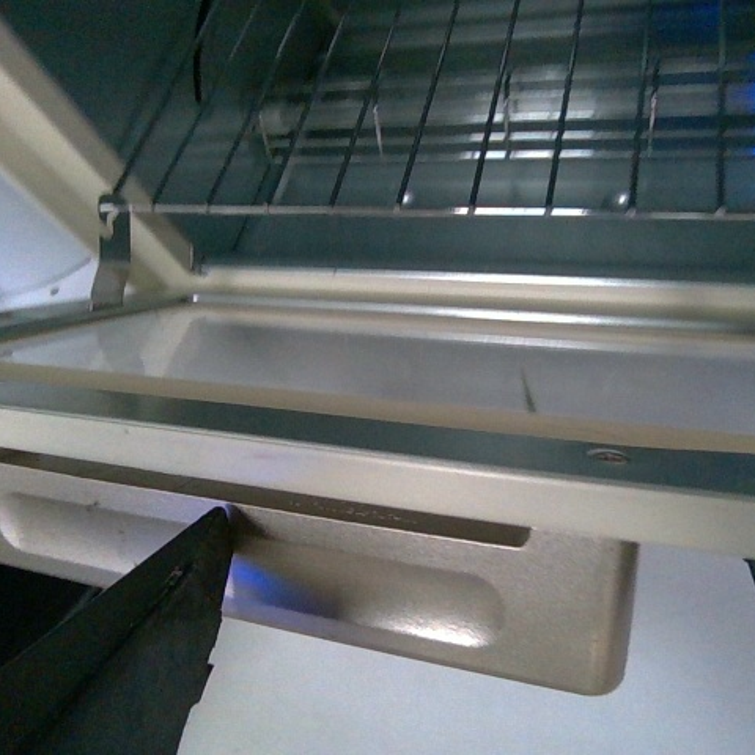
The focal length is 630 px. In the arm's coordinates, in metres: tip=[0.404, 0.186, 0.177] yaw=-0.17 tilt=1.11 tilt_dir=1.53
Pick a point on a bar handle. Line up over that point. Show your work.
Bar handle: pixel (318, 576)
Where the gripper would land: (476, 525)
Gap right in the picture ≈ -0.024 m
Gap up in the picture ≈ -0.008 m
Picture right, in the arm's axes = (cos(yaw), sin(yaw)) = (cos(-0.17), sin(-0.17)) = (0.986, -0.169)
Picture up, in the arm's axes = (-sin(yaw), cos(yaw)) = (0.169, 0.986)
Move = gap right × picture right + gap up × picture up = -0.024 × (0.986, -0.169) + (-0.008) × (0.169, 0.986) = (-0.025, -0.004) m
New position = tip + move = (0.404, 0.186) + (-0.025, -0.004) = (0.379, 0.182) m
Length of the move = √((-0.025)² + (-0.004)²) = 0.025 m
Lined up before moving (within 0.02 m)? 0.025 ≥ 0.02, so no
